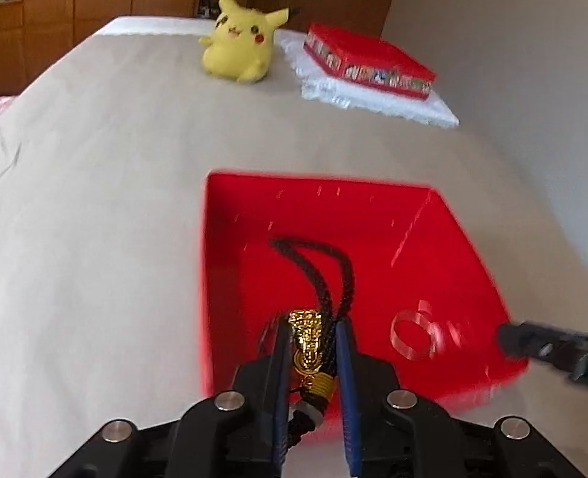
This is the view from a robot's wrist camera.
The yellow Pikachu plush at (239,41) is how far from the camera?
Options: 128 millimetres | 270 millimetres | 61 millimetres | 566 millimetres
566 millimetres
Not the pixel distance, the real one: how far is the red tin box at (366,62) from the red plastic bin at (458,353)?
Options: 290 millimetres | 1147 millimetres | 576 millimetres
576 millimetres
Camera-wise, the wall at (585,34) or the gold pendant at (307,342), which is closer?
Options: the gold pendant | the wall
the gold pendant
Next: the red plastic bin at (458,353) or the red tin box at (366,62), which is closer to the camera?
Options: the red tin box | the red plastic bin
the red plastic bin
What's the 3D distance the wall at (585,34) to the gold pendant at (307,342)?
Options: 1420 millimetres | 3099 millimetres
1420 millimetres
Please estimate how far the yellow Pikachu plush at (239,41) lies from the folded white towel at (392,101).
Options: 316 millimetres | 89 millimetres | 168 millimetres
316 millimetres
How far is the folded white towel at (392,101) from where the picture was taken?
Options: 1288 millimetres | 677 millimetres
677 millimetres
